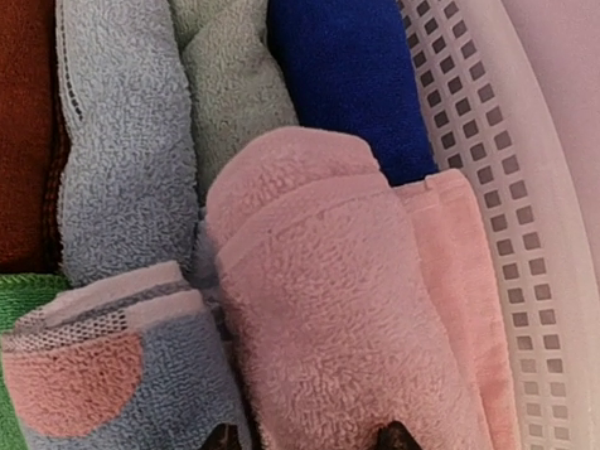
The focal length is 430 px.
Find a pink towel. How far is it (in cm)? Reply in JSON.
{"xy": [346, 354], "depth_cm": 9.7}
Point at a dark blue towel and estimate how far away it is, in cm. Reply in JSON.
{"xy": [338, 40], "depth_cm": 16.4}
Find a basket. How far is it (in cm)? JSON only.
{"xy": [487, 115], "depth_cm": 16.0}
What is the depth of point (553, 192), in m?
0.14
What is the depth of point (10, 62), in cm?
13.3
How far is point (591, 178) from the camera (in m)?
0.15
